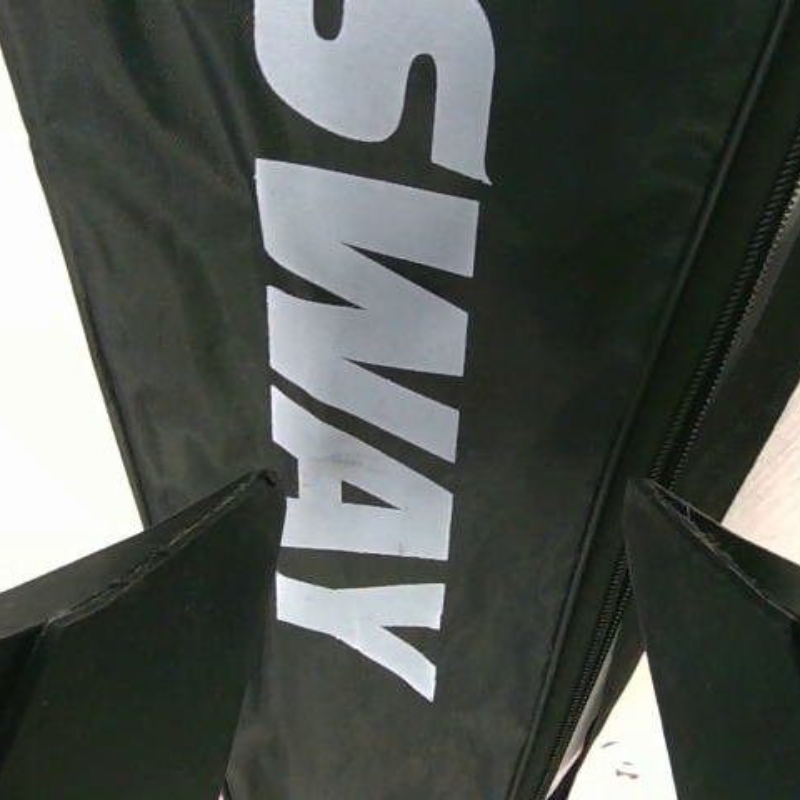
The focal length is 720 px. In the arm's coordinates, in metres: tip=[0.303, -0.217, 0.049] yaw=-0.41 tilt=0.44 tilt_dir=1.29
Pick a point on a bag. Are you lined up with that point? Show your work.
Bag: pixel (430, 215)
Spot straight below the gripper: (462, 413)
Offset right in the image ≈ -0.007 m
Offset up in the image ≈ 0.048 m
Image right, in the arm's axes = (cos(yaw), sin(yaw)) = (cos(-0.41), sin(-0.41)) = (0.917, -0.399)
Image up, in the arm's axes = (-sin(yaw), cos(yaw)) = (0.399, 0.917)
Move = offset right · image right + offset up · image up = -0.007 · (0.917, -0.399) + 0.048 · (0.399, 0.917) = (0.013, 0.047) m
Goal = tip + move = (0.303, -0.217) + (0.013, 0.047) = (0.316, -0.170) m
Length of the move = √(0.013² + 0.047²) = 0.049 m
Lined up (within 0.02 m)? 0.049 ≥ 0.02, so no
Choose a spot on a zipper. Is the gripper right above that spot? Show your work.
Zipper: pixel (680, 437)
Spot straight below the gripper: (462, 413)
Offset right in the image ≈ 0.055 m
Offset up in the image ≈ -0.006 m
Image right, in the arm's axes = (cos(yaw), sin(yaw)) = (cos(-0.41), sin(-0.41)) = (0.917, -0.399)
Image up, in the arm's axes = (-sin(yaw), cos(yaw)) = (0.399, 0.917)
Move = offset right · image right + offset up · image up = 0.055 · (0.917, -0.399) + (-0.006) · (0.399, 0.917) = (0.048, -0.027) m
Goal = tip + move = (0.303, -0.217) + (0.048, -0.027) = (0.351, -0.244) m
Length of the move = √(0.048² + (-0.027)²) = 0.055 m
Lined up (within 0.02 m)? 0.055 ≥ 0.02, so no
